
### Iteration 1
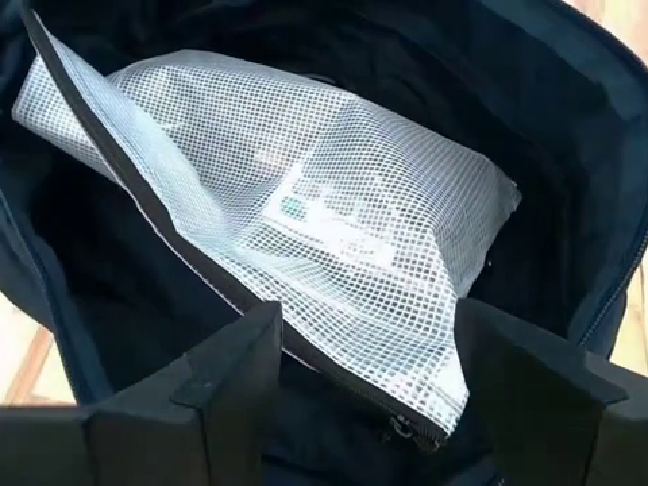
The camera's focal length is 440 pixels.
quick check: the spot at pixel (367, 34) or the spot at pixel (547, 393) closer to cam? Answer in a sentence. That would be the spot at pixel (547, 393).
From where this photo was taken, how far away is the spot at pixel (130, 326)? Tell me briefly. 30.4 cm or so.
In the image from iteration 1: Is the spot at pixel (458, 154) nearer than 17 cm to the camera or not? no

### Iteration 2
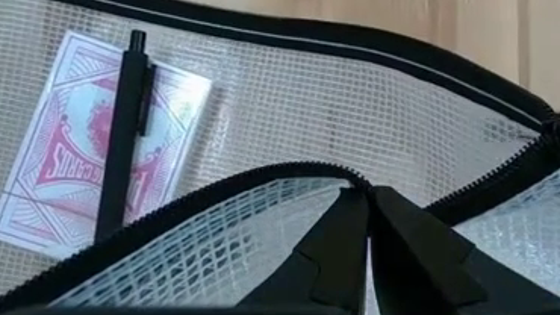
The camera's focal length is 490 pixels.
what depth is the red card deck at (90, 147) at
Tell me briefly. Around 23.0 cm.

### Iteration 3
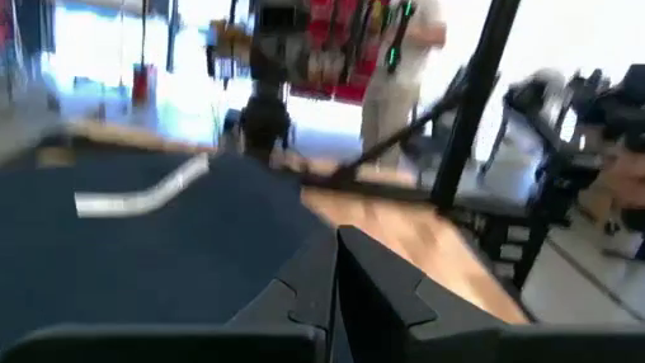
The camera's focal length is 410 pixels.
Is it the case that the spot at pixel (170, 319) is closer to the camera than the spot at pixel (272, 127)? yes

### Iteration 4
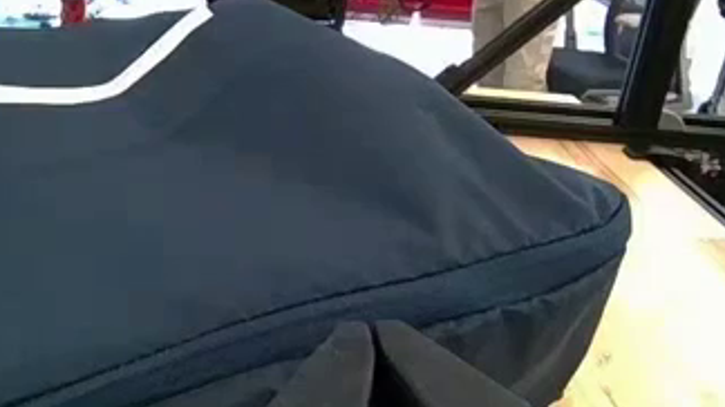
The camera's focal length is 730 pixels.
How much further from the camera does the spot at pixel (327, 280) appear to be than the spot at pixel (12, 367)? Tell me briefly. 3.3 cm.
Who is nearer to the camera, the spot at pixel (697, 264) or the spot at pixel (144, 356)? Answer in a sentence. The closer one is the spot at pixel (144, 356).
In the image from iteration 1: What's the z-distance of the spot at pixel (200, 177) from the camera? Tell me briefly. 27.4 cm from the camera.
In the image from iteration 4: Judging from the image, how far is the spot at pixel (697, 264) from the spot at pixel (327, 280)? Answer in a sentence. They're about 35.8 cm apart.
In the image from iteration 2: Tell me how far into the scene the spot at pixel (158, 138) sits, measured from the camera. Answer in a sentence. Its depth is about 22.9 cm.
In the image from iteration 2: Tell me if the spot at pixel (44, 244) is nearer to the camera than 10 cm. no
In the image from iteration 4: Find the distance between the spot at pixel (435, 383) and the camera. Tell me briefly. 8.1 cm or so.
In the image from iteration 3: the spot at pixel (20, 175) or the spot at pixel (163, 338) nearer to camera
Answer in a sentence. The spot at pixel (163, 338) is closest.
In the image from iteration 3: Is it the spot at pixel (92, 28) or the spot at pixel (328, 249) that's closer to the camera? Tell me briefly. Should be the spot at pixel (328, 249).
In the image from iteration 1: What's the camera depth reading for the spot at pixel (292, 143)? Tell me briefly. Around 27.2 cm.
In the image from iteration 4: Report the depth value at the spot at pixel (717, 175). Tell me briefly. 81.4 cm, roughly.
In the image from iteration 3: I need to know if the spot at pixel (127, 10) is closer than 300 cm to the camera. no
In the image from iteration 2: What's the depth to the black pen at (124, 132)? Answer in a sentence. It's roughly 22.7 cm from the lens.
